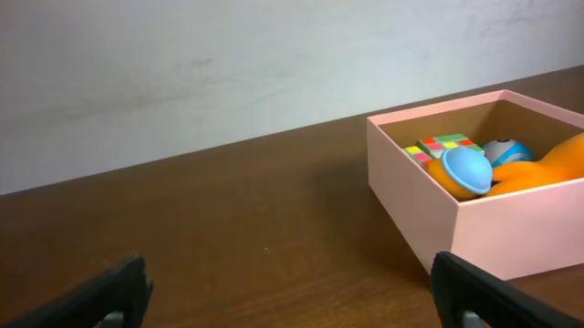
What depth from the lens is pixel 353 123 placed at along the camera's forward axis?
61.9 centimetres

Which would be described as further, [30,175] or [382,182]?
[30,175]

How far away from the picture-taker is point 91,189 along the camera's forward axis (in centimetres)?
54.4

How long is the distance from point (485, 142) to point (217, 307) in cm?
40.4

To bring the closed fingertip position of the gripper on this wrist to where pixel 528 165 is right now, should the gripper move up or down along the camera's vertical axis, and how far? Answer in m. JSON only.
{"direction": "up", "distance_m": 0.033}

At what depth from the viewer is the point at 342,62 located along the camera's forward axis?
1.944ft

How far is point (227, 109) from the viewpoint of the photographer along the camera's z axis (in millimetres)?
592

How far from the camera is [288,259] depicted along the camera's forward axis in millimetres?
329

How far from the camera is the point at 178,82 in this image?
551 millimetres

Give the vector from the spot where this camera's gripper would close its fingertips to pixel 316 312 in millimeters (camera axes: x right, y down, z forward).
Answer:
(22, 101, 175)

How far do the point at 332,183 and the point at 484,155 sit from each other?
0.648 feet

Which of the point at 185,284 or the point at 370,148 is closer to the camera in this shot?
the point at 185,284

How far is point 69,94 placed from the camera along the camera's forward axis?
525mm

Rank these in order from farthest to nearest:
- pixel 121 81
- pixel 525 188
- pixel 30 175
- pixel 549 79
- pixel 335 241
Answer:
pixel 549 79, pixel 30 175, pixel 121 81, pixel 335 241, pixel 525 188

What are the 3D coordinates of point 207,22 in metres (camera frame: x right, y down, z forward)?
(-0.150, -0.250, 0.515)

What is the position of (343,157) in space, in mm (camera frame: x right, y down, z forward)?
(85, -13, 505)

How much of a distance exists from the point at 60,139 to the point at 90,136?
0.177 ft

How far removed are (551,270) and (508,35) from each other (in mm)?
573

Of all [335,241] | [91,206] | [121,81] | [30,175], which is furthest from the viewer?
[30,175]

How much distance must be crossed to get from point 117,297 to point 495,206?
0.793 ft

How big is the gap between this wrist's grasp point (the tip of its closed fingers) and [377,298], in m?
0.21

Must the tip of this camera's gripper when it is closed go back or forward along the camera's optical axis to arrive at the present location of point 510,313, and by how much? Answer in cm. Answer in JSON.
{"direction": "back", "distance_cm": 3.3}

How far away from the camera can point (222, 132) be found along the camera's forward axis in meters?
0.61

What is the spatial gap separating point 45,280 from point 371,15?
65.5 centimetres

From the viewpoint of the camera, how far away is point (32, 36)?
1.564ft

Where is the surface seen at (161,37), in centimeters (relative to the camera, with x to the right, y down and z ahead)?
(-22.9, -22.2, 51.2)

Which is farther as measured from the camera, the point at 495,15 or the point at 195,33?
the point at 495,15
